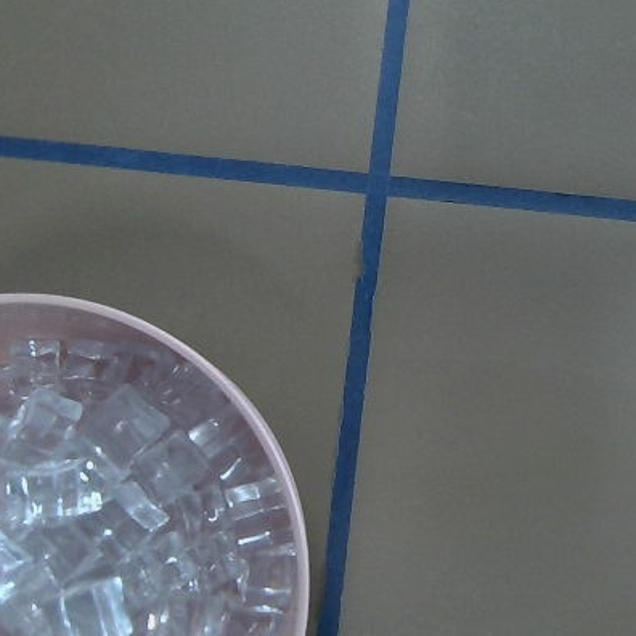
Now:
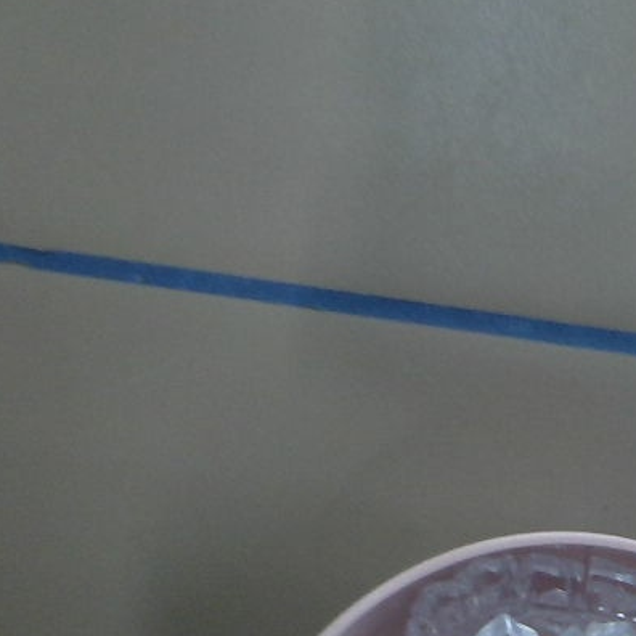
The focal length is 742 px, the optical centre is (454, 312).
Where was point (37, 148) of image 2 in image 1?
out of view
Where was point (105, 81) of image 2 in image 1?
out of view
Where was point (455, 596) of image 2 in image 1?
[12, 375]
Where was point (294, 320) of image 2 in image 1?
out of view
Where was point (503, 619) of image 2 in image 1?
[45, 389]
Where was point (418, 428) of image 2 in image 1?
[36, 250]
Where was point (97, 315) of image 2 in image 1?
out of view
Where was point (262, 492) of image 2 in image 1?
out of view
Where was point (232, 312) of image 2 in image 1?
out of view
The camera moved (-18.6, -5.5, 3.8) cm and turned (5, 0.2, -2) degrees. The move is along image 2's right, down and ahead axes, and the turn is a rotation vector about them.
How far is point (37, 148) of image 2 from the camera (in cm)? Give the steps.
In image 1: out of view, so can't triangulate
Depth ≈ 33.3 cm
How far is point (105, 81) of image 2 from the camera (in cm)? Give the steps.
In image 1: out of view, so can't triangulate
Depth ≈ 33.8 cm
